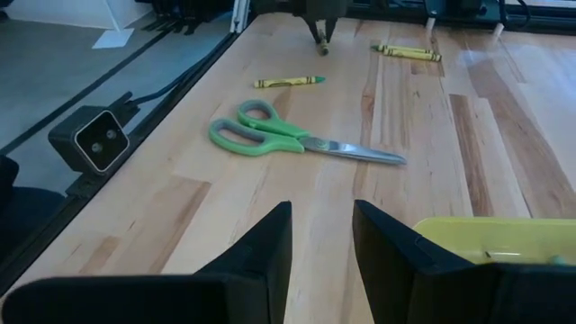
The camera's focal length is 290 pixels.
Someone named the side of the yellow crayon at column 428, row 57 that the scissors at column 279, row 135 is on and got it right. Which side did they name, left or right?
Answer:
Left
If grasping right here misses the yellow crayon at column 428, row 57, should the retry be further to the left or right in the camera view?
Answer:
Right
